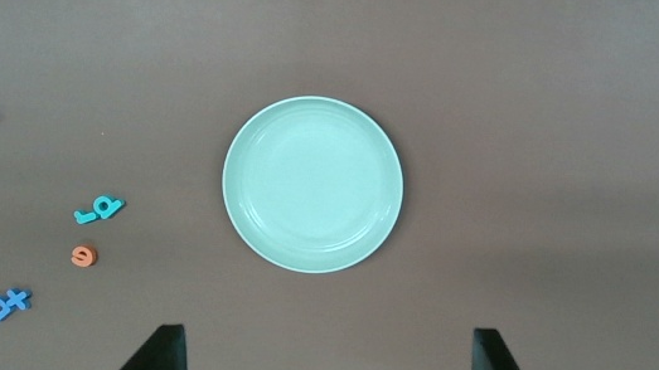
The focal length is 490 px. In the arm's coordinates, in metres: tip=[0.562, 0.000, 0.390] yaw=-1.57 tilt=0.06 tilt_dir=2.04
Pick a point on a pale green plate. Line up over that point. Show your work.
Pale green plate: pixel (313, 184)
Going straight down, the gripper lands at: (372, 166)
Error right in the image: about -0.067 m
Error up in the image: about -0.022 m
Image right, in the arm's axes = (cos(yaw), sin(yaw)) = (cos(-1.57), sin(-1.57)) = (0.001, -1.000)
Image up, in the arm's axes = (-sin(yaw), cos(yaw)) = (1.000, 0.001)
Move = error right * image right + error up * image up = -0.067 * (0.001, -1.000) + (-0.022) * (1.000, 0.001) = (-0.022, 0.067) m
New position = tip + move = (0.562, 0.000) + (-0.022, 0.067) = (0.540, 0.067) m
Length of the move = sqrt((-0.022)^2 + 0.067^2) = 0.071 m
Lined up to begin with (within 0.02 m)? 0.071 >= 0.02, so no
